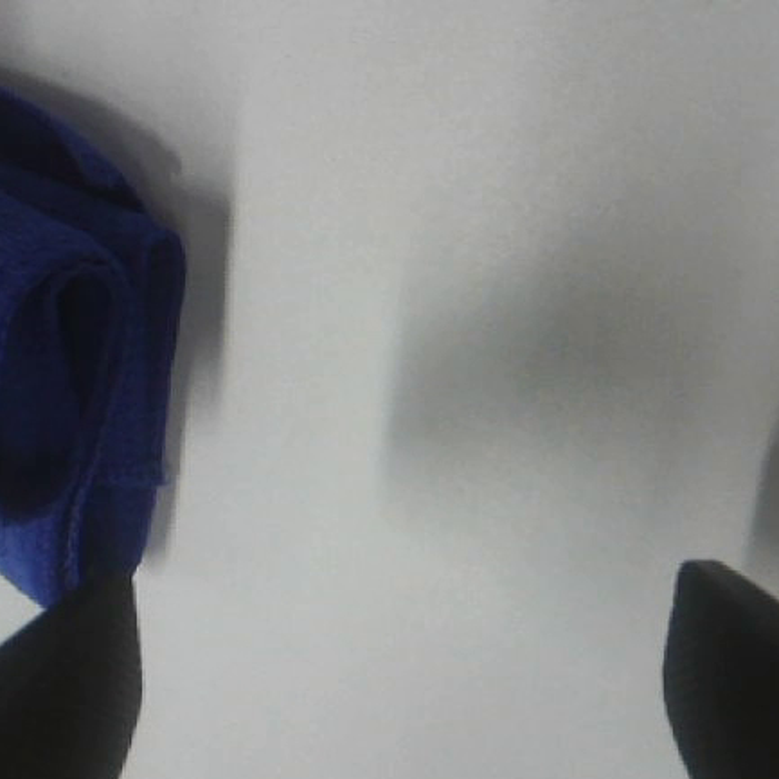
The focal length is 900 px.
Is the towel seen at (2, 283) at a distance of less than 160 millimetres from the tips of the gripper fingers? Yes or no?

Yes.

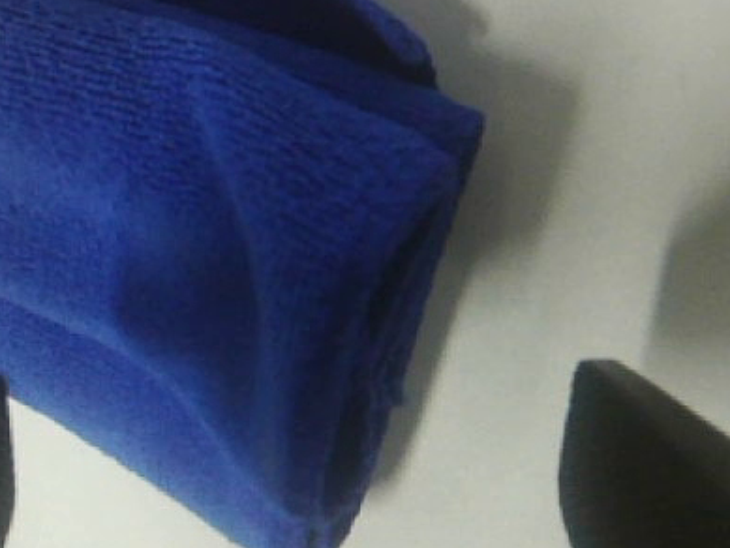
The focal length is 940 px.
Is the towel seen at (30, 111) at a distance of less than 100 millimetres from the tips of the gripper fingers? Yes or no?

Yes.

